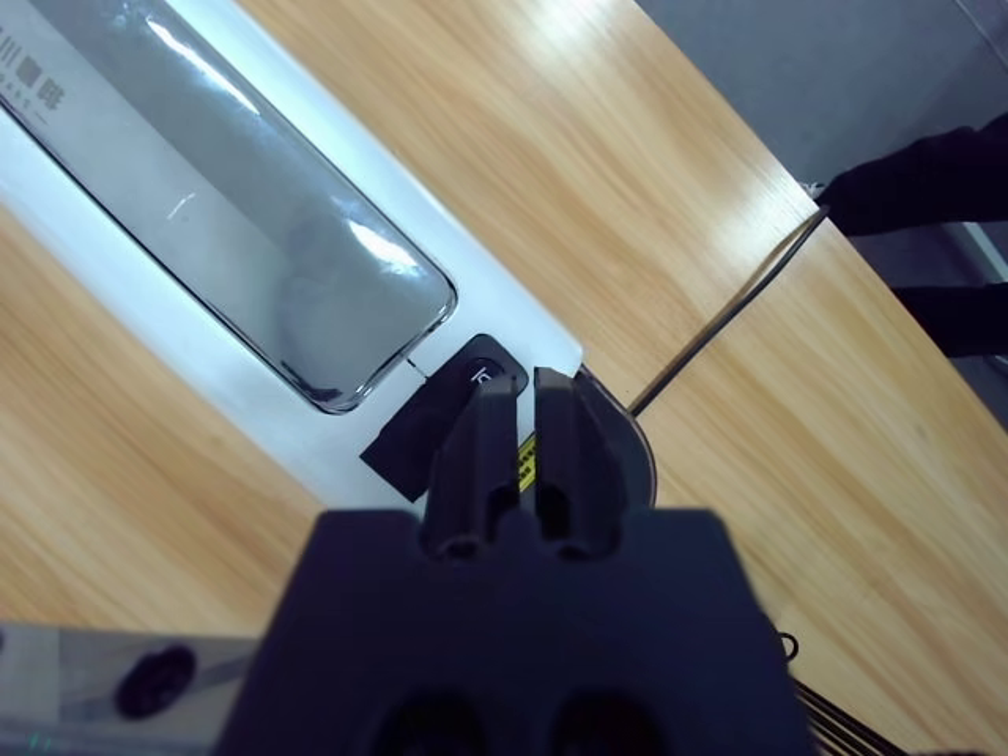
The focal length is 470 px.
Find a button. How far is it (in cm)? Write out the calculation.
Location: (400, 455)
Edge pixels: (384, 479), (506, 351)
Span in pixels = √((506 − 384)² + (479 − 351)²) = 177 px
True span ≈ 4.9 cm
Distance from the camera = focal length × true span ÷ span in pixels = 470 × 4.9 ÷ 177 = 13.0 cm
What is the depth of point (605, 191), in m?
0.372
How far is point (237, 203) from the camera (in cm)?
12.2
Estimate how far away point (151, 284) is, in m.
0.123
